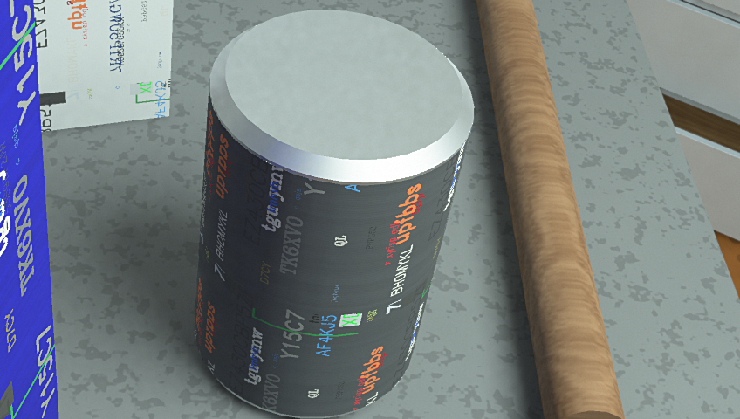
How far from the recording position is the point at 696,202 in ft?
1.596

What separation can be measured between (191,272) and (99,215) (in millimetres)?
43

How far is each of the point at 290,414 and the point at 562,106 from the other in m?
0.210

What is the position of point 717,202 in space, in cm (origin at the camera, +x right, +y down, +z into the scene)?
(52.6, -1.1, 182.0)

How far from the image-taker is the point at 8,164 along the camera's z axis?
21.7 centimetres

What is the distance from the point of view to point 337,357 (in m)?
0.358

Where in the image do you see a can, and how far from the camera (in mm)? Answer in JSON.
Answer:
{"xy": [324, 207], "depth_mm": 314}

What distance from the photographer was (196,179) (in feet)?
1.492

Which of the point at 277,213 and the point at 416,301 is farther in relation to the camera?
the point at 416,301

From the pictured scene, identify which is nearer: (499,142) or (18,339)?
(18,339)

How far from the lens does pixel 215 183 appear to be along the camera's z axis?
33.5 cm

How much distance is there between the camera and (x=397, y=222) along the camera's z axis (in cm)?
32.4

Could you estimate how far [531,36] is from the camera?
0.511 metres

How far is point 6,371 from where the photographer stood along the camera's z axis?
0.245m

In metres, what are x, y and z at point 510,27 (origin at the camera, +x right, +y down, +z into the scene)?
(0.060, -0.078, 0.513)

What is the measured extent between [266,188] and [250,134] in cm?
1.5

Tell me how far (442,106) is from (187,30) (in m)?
0.221

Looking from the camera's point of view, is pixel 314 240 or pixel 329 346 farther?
pixel 329 346
